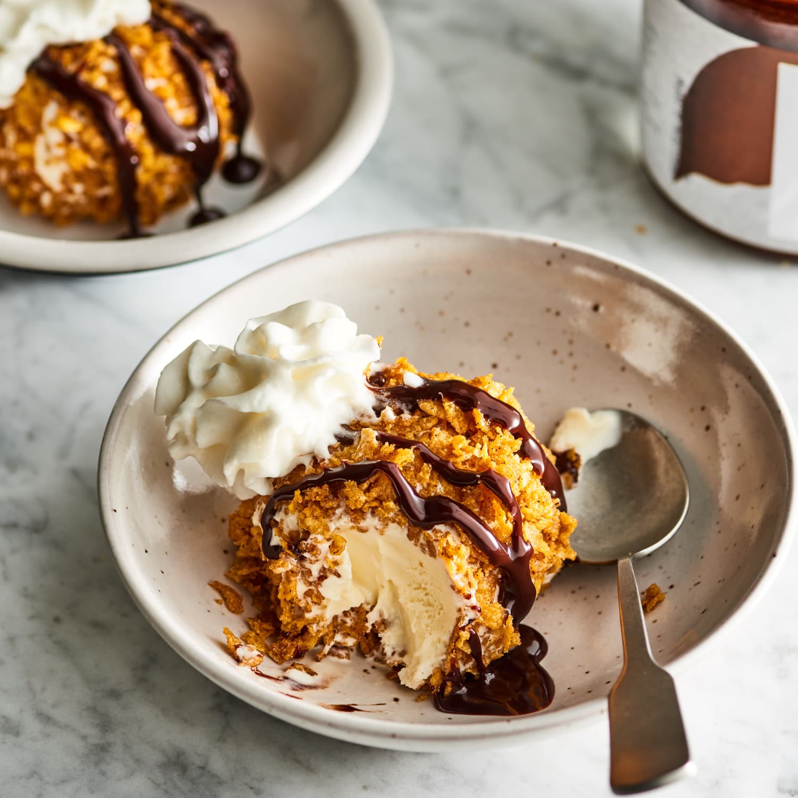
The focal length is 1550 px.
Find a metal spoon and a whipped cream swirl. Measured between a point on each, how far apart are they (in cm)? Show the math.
Metal spoon: pixel (619, 534), depth: about 37.9 cm
Whipped cream swirl: pixel (268, 395), depth: about 35.0 cm
Difference across the image: about 9.0 cm
Depth difference = 37.9 - 35.0 = 2.9 cm
Straight-line distance = sqrt(difference across the image^2 + depth difference^2) = sqrt(9.0^2 + 2.9^2) = 9.5 cm
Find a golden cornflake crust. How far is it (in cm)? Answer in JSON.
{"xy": [376, 499], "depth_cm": 34.7}
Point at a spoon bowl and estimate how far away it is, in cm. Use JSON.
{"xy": [629, 495], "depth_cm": 38.8}
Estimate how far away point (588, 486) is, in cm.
39.0
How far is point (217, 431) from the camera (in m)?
0.356
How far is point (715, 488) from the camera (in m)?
0.383
